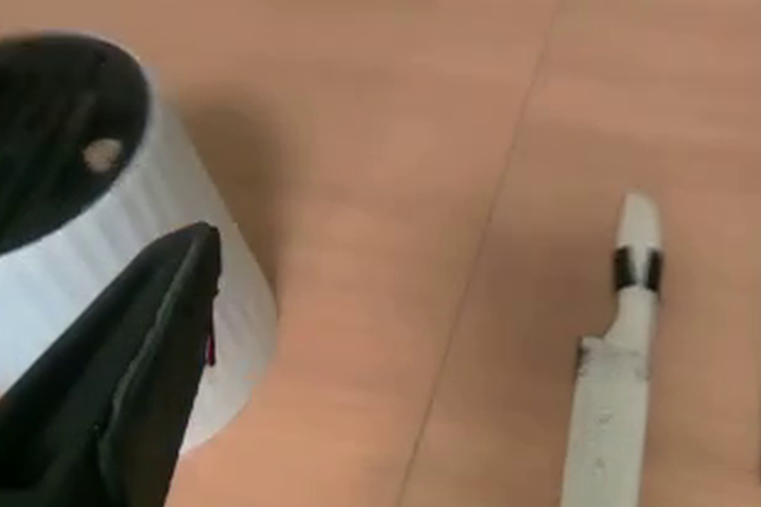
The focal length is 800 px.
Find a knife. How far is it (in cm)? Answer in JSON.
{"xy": [600, 495], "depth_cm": 43.6}
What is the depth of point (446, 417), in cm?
48.2
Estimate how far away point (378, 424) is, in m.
0.48
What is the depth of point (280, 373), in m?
0.51
